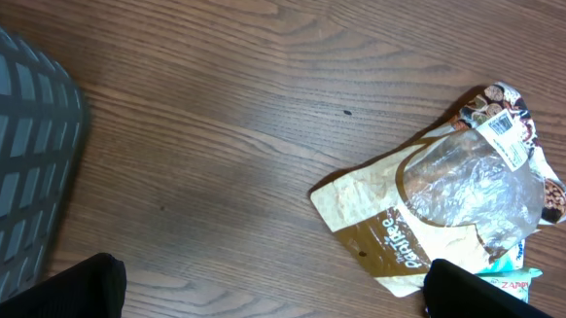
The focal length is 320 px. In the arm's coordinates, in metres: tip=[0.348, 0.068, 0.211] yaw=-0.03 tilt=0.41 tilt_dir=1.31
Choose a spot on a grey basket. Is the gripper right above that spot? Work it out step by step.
Grey basket: at (23, 107)
Going straight down, the gripper lands at: (248, 183)
Gap right in the picture ~ -0.135 m
Gap up in the picture ~ 0.058 m
Picture right, in the arm's axes = (cos(yaw), sin(yaw)) = (cos(-0.03), sin(-0.03)) = (1.000, -0.030)
Picture up, in the arm's axes = (-sin(yaw), cos(yaw)) = (0.030, 1.000)
Move = gap right * picture right + gap up * picture up = -0.135 * (1.000, -0.030) + 0.058 * (0.030, 1.000) = (-0.133, 0.062) m
New position = tip + move = (0.348, 0.068) + (-0.133, 0.062) = (0.215, 0.130) m
Distance to move = sqrt((-0.133)**2 + 0.062**2) = 0.147 m
Lined up (within 0.02 m)? 0.147 >= 0.02, so no
